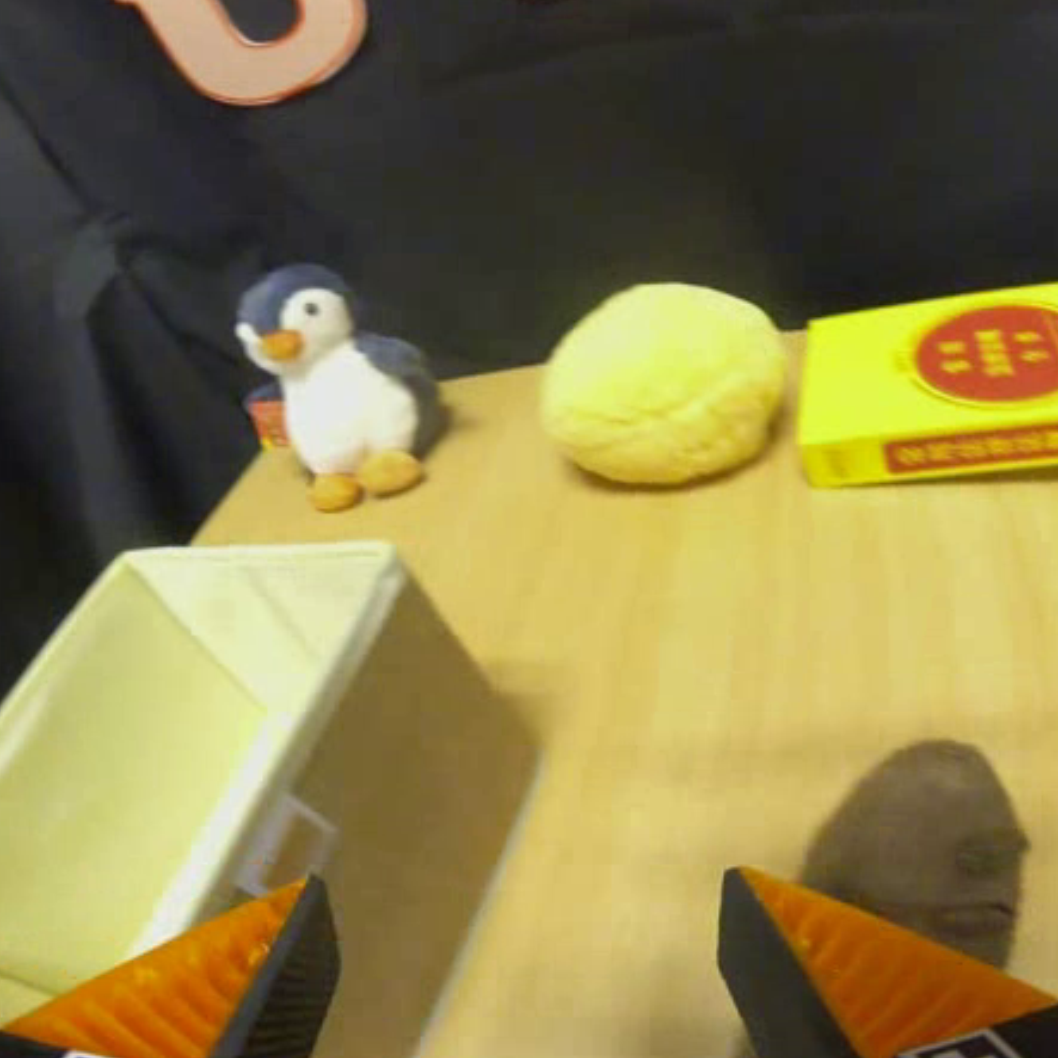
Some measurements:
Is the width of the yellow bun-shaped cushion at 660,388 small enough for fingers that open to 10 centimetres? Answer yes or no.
No.
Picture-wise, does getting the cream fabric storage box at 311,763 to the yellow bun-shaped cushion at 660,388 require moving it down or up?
Up.
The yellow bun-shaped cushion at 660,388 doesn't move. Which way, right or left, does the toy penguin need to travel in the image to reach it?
Right.
